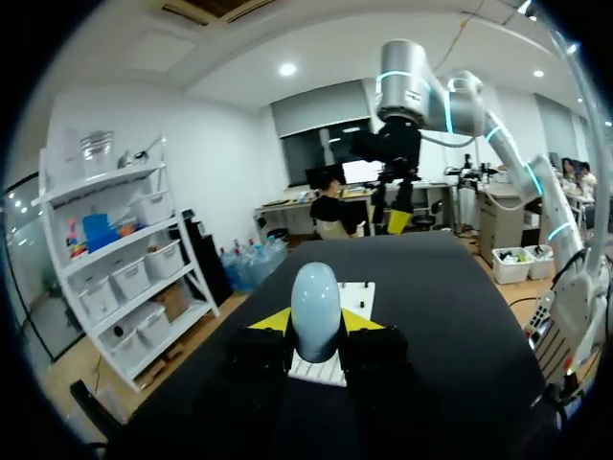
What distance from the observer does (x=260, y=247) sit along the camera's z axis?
193.0 centimetres

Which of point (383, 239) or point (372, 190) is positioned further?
point (372, 190)

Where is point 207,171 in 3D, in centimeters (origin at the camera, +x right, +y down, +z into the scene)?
(-131.2, -76.1, 210.8)

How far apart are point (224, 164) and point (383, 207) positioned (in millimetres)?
2574

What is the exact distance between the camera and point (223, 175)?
7.751 ft

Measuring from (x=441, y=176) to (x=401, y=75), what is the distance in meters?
2.726

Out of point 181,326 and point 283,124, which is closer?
point 181,326

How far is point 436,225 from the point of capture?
7.577 ft

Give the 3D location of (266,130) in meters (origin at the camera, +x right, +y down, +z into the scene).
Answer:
(-0.867, -1.827, 3.172)

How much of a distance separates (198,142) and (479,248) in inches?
132.45

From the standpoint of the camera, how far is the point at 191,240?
1.630 metres

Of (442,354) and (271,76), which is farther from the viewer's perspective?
(271,76)

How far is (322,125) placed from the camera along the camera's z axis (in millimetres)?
2887

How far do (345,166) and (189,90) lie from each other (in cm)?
242.5

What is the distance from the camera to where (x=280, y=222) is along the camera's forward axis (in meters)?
3.415

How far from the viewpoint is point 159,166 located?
1.169 m

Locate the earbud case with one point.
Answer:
[316, 300]

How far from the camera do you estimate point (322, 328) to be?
0.084 meters
